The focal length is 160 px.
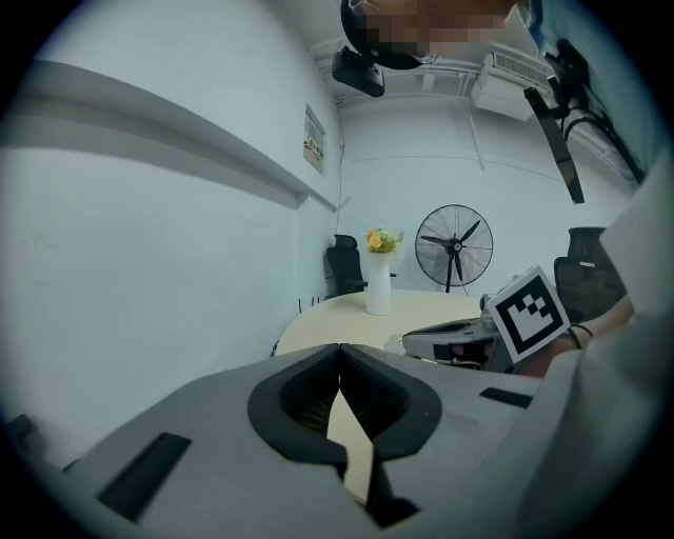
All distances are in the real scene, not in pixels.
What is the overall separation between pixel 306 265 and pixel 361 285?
50.0 cm

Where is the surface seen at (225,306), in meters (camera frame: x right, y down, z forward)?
(-0.557, 0.212, 0.699)

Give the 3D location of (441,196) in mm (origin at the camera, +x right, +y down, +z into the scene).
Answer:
(1293, -843, 1636)

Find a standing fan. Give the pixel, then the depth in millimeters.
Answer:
[452, 247], 1352 millimeters

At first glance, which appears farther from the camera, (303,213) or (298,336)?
(303,213)

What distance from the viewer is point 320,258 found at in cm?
161.2

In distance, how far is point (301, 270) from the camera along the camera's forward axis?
1375 mm

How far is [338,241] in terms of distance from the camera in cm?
171.0

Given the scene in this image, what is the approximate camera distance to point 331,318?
59.0 cm

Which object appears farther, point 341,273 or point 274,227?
point 341,273

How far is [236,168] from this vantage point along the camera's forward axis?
0.702 metres

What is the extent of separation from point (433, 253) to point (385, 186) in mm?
994

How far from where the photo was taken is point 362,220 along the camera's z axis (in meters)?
1.945

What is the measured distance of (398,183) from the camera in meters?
1.767

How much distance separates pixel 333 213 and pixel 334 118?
4.278 feet

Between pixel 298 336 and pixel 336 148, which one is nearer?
pixel 298 336

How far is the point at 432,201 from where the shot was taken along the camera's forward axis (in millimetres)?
1679

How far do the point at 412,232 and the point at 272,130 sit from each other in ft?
5.673
